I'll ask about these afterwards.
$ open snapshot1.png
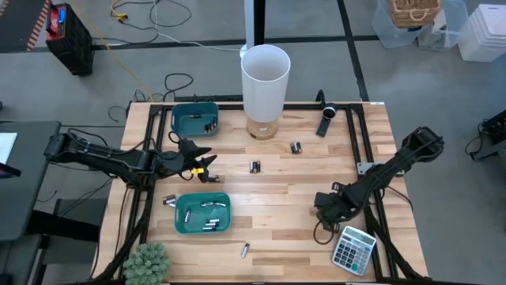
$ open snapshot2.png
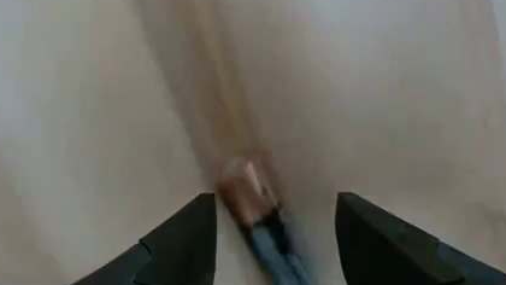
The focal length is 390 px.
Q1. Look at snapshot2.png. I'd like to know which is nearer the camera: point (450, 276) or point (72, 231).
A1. Point (450, 276).

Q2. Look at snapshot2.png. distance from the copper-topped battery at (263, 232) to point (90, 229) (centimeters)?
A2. Approximately 5.4 cm.

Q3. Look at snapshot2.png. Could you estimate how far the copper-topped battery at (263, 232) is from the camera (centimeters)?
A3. Approximately 12.0 cm.

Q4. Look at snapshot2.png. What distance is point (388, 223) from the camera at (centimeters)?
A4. Approximately 8.4 cm.

